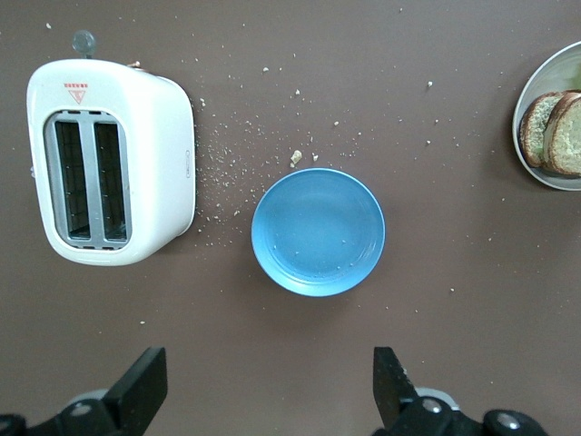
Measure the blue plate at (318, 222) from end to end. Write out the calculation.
Physical size ≈ 19.7 cm
Edge pixels: (255, 253), (380, 211)
Size in the image = √((380 − 255)² + (253 − 211)²) = 132 px
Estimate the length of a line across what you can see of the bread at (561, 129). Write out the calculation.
Physical size ≈ 9.5 cm
Edge pixels: (561, 98), (561, 173)
Size in the image = 173 − 98 = 75 px
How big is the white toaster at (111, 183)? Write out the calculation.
Physical size ≈ 21.5 cm
Edge pixels: (111, 62), (111, 264)
Size in the image = 264 − 62 = 202 px
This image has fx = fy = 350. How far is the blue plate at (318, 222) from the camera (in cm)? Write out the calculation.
Depth = focal length × physical size / size in the image = 350 × 19.7 / 132 = 52.2 cm
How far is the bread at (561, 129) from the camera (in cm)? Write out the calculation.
Depth = focal length × physical size / size in the image = 350 × 9.5 / 75 = 44.3 cm
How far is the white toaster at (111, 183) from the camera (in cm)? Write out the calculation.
Depth = focal length × physical size / size in the image = 350 × 21.5 / 202 = 37.3 cm
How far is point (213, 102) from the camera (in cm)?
50.5
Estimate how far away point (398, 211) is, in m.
0.54
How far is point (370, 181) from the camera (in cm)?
52.5
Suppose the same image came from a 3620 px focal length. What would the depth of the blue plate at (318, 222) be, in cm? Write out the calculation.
Depth = focal length × physical size / size in the image = 3620 × 19.7 / 132 = 540.3 cm
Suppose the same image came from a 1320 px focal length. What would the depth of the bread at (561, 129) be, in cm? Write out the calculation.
Depth = focal length × physical size / size in the image = 1320 × 9.5 / 75 = 167.2 cm
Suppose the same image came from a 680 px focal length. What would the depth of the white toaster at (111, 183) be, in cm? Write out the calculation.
Depth = focal length × physical size / size in the image = 680 × 21.5 / 202 = 72.4 cm
